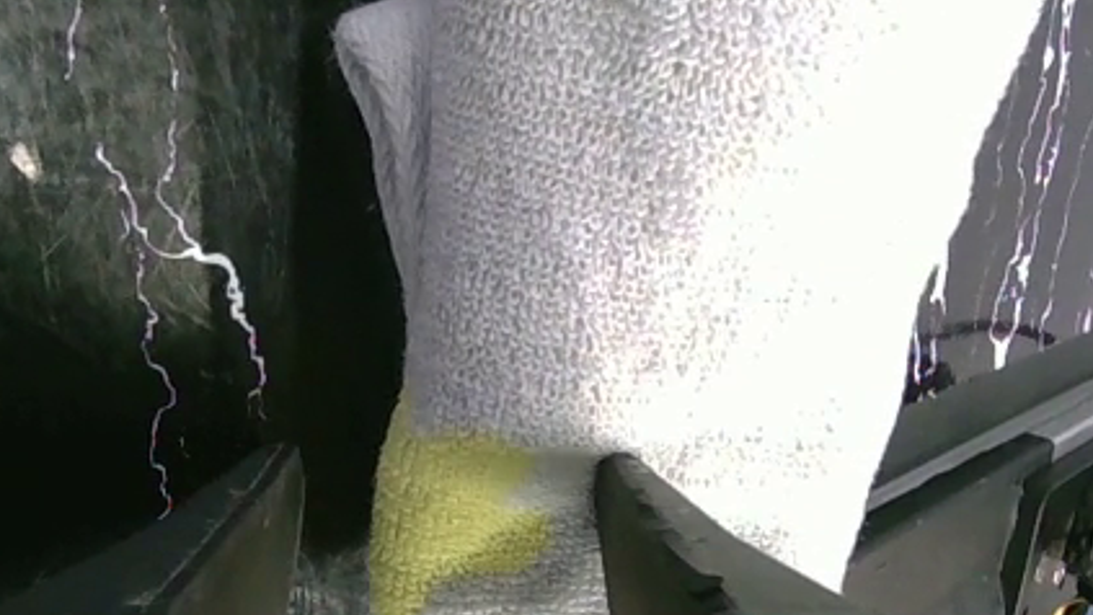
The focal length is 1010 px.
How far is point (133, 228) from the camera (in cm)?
12.9
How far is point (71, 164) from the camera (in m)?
0.12
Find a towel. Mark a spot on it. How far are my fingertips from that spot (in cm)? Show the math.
Where the fingertips would meet: at (442, 484), depth ≈ 14.9 cm
Towel: at (678, 104), depth ≈ 11.9 cm
Forward = object depth - fingertip depth = 11.9 - 14.9 = -3.0 cm
Right of the fingertips ≈ 2.8 cm
Down from the fingertips ≈ -4.9 cm
Distance = sqrt(forward^2 + right^2 + down^2) = sqrt((-3.0)^2 + 2.8^2 + (-4.9)^2) = 6.4 cm
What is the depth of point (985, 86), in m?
0.12
